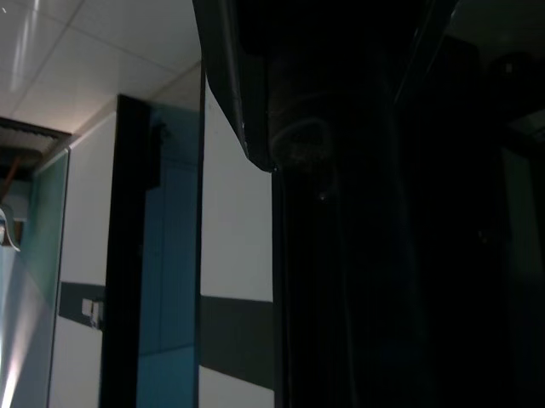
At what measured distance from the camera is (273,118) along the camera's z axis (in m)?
0.060

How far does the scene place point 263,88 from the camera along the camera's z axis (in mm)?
62

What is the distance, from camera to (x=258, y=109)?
6.5cm

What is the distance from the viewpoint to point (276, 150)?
0.197 feet

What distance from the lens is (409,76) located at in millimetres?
64

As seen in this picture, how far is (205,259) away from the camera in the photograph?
99.3 centimetres

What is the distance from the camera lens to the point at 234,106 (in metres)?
0.066

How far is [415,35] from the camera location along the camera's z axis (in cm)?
6.0

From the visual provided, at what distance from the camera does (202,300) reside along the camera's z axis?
3.246ft
